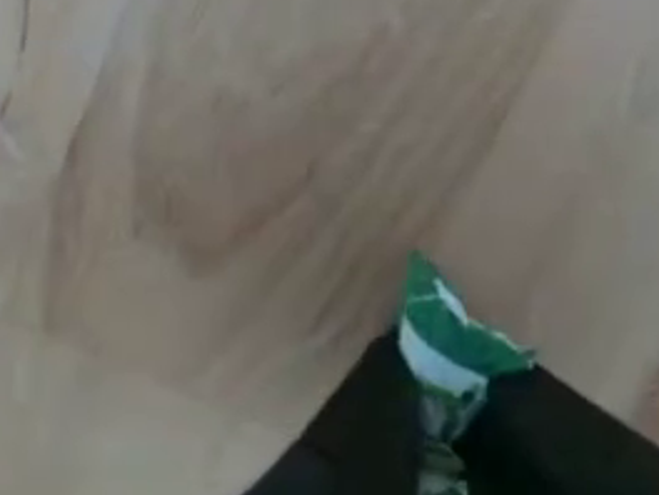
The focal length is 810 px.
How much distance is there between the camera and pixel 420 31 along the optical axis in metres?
0.091

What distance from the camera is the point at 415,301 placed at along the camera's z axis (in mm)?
96

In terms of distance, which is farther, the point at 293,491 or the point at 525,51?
the point at 525,51

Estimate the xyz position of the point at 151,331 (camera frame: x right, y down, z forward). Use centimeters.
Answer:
(-2.2, 1.0, 10.2)

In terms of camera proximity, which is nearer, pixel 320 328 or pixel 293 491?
pixel 293 491

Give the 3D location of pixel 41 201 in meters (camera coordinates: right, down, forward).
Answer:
(-0.034, -0.006, 0.097)

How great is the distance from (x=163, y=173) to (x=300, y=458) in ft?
0.132

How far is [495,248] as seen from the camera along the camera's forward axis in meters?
0.100

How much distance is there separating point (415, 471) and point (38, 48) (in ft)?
0.202

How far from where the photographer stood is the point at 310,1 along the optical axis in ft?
0.296

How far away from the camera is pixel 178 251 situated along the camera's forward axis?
99 mm

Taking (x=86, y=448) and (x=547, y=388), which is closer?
(x=547, y=388)

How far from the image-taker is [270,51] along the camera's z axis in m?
0.092

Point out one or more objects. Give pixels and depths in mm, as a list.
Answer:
- green-and-white Stevia sachet (440, 341): 95 mm

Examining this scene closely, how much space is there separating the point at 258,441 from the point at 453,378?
1.15 inches

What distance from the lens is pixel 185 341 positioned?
0.338ft

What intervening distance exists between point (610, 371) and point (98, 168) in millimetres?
69

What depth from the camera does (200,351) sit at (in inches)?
4.07
